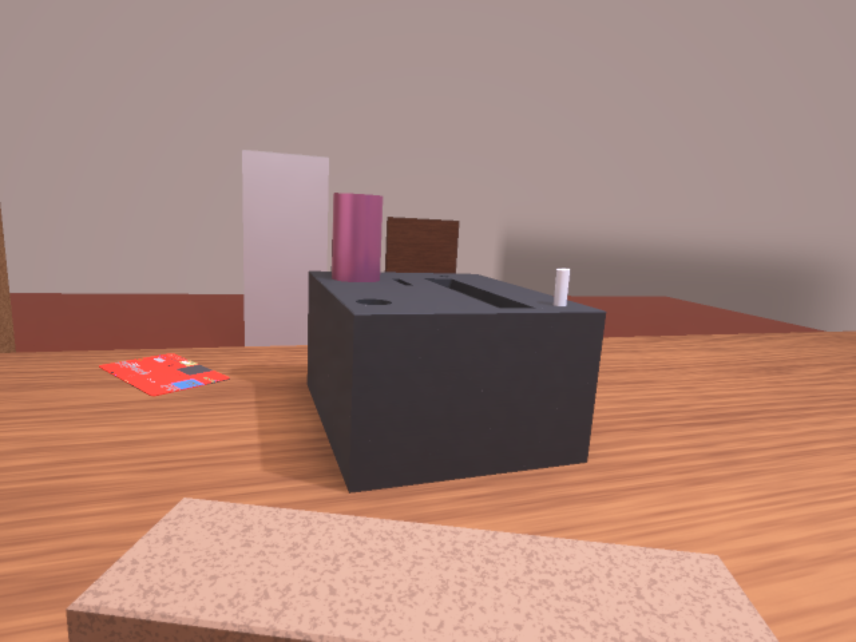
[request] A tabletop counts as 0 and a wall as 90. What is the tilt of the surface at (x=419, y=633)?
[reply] 0°
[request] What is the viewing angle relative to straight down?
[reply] 79°
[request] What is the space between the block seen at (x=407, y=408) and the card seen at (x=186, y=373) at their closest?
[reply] 6cm
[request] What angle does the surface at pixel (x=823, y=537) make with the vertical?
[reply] 90°
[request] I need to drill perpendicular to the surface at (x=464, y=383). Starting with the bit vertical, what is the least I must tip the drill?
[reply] 90°
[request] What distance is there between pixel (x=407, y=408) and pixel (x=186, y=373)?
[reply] 22cm
